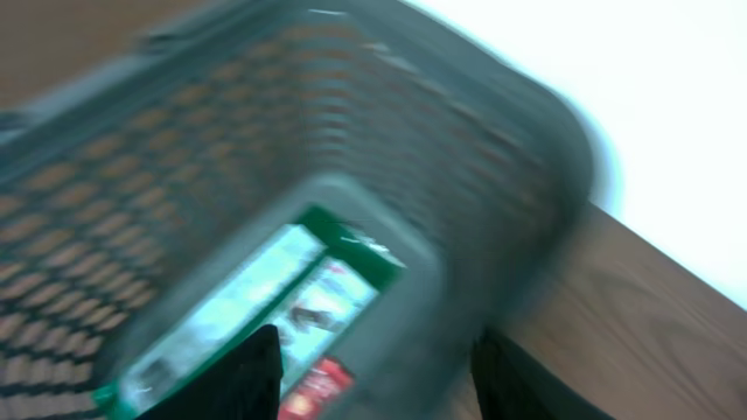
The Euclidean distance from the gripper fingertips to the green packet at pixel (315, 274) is 350 mm.
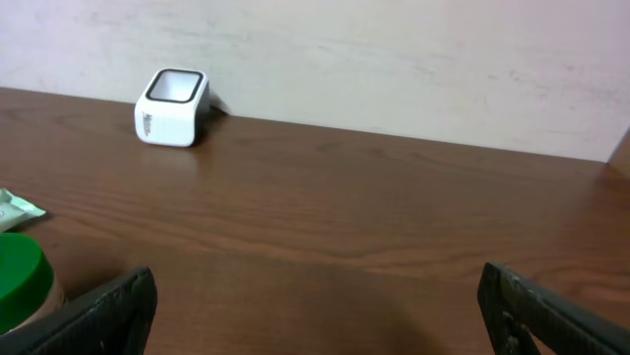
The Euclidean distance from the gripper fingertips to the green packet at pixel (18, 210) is 362 mm.
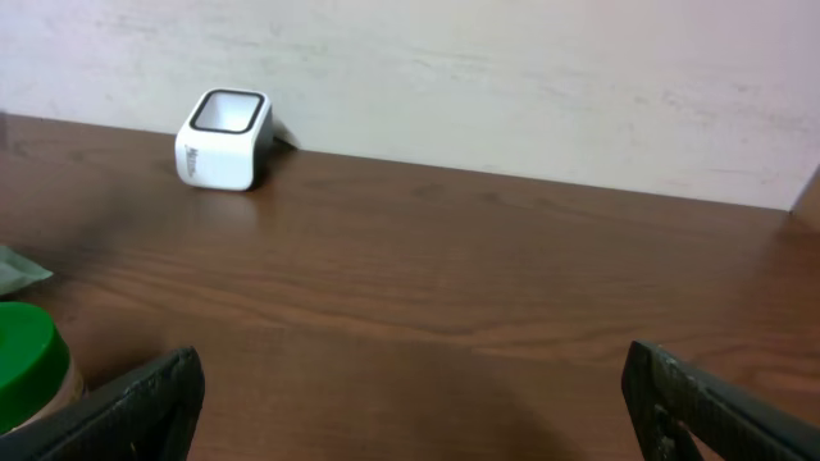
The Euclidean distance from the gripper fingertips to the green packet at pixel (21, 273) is 368 mm.
